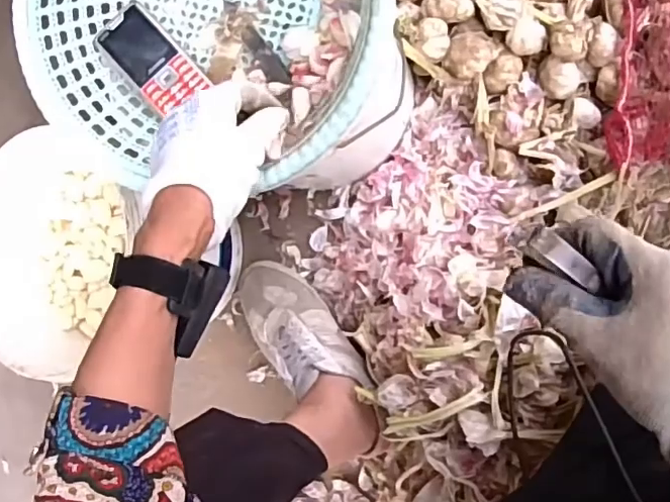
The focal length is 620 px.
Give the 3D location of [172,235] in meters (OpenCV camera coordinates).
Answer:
(-0.102, -0.011, 0.380)

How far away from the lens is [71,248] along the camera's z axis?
73.4 centimetres

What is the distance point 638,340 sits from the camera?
10.93 inches

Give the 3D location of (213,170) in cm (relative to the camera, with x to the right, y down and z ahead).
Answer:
(-8.1, -5.5, 40.9)

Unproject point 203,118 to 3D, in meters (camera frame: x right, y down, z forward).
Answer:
(-0.092, -0.093, 0.419)

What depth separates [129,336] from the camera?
1.167 feet

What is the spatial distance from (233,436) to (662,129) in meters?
0.581

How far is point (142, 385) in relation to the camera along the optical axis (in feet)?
1.149

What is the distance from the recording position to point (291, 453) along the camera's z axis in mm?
598

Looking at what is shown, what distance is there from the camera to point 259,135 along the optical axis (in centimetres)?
44.5

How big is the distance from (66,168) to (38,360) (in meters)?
0.237

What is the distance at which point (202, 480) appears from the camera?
56.5 cm

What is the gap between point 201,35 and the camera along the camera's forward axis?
550mm

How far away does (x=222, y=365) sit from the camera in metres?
0.806
